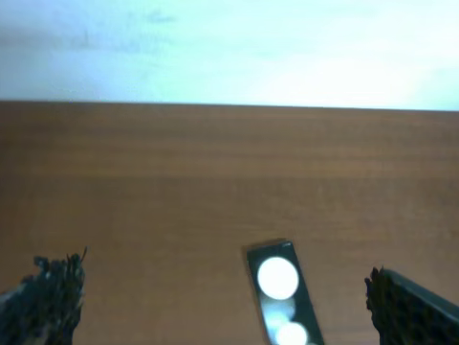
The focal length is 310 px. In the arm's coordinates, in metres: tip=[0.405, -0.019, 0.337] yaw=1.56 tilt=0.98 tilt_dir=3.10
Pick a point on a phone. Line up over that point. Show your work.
Phone: pixel (279, 284)
Going straight down, the gripper lands at: (216, 336)
Error right in the picture ~ 0.084 m
Error up in the picture ~ 0.065 m
Picture right, in the arm's axes = (cos(yaw), sin(yaw)) = (cos(1.56), sin(1.56)) = (0.011, 1.000)
Picture up, in the arm's axes = (-sin(yaw), cos(yaw)) = (-1.000, 0.011)
Move = error right * picture right + error up * picture up = 0.084 * (0.011, 1.000) + 0.065 * (-1.000, 0.011) = (-0.064, 0.085) m
New position = tip + move = (0.405, -0.019) + (-0.064, 0.085) = (0.341, 0.066) m
Length of the move = sqrt((-0.064)**2 + 0.085**2) = 0.106 m
Lined up already (within 0.02 m)? 0.106 >= 0.02, so no
